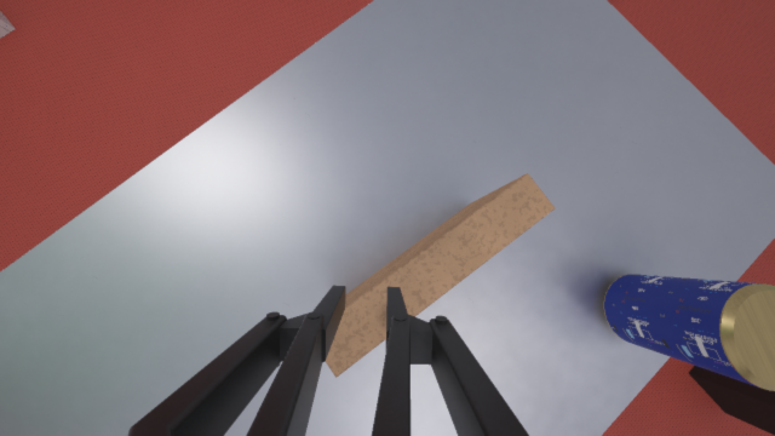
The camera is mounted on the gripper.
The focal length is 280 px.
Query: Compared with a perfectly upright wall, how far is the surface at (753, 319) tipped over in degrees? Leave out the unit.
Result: 90
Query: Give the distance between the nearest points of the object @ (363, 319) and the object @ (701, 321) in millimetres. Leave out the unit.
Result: 146
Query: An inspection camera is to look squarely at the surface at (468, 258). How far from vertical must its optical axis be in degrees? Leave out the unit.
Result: 0
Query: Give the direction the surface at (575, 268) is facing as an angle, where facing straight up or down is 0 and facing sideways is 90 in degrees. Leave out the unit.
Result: 0
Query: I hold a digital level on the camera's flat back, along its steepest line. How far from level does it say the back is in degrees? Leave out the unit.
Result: 8
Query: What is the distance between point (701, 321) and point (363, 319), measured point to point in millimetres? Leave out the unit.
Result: 257
